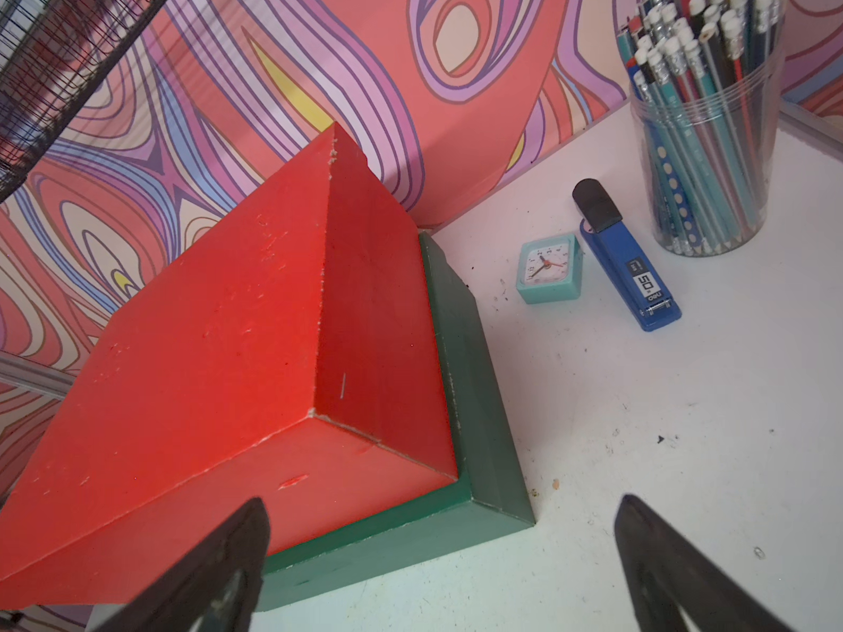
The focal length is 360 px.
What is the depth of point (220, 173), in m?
0.498
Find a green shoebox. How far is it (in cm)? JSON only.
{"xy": [480, 509], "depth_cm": 22.6}
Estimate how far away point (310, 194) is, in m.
0.245
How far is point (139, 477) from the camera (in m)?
0.188
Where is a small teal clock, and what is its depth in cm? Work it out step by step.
Position in the image: (552, 256)
Opposite edges: (546, 238), (552, 301)
Apparent size = √((552 - 546)² + (301 - 238)²) = 63 px
Physical size ≈ 6.9 cm
Distance = focal length · physical size / apparent size = 360 · 6.9 / 63 = 39.4 cm
